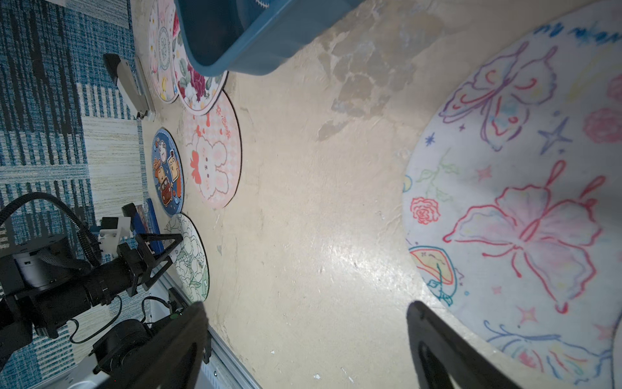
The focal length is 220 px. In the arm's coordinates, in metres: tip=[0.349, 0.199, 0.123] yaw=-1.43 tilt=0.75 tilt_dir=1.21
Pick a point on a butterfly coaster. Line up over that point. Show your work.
Butterfly coaster: at (522, 202)
Spot straight below the gripper: (393, 245)
Error right in the image ≈ 0.073 m
Error up in the image ≈ 0.042 m
Image right, in the arm's axes = (cos(yaw), sin(yaw)) = (cos(-1.43), sin(-1.43)) = (0.140, -0.990)
Image up, in the arm's axes = (-sin(yaw), cos(yaw)) = (0.990, 0.140)
Move = error right * image right + error up * image up = 0.073 * (0.140, -0.990) + 0.042 * (0.990, 0.140) = (0.052, -0.066) m
Goal = tip + move = (0.349, 0.199) + (0.052, -0.066) = (0.401, 0.133) m
Distance to move = sqrt(0.052^2 + (-0.066)^2) = 0.084 m
Lined up before moving (within 0.02 m)? 0.084 >= 0.02, so no
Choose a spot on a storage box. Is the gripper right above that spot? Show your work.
Storage box: at (256, 43)
Spot straight below the gripper: (393, 245)
Error right in the image ≈ -0.086 m
Error up in the image ≈ 0.146 m
Image right, in the arm's axes = (cos(yaw), sin(yaw)) = (cos(-1.43), sin(-1.43)) = (0.140, -0.990)
Image up, in the arm's axes = (-sin(yaw), cos(yaw)) = (0.990, 0.140)
Move = error right * image right + error up * image up = -0.086 * (0.140, -0.990) + 0.146 * (0.990, 0.140) = (0.133, 0.106) m
Goal = tip + move = (0.349, 0.199) + (0.133, 0.106) = (0.482, 0.305) m
Distance to move = sqrt(0.133^2 + 0.106^2) = 0.170 m
Lined up (within 0.02 m)? 0.170 >= 0.02, so no
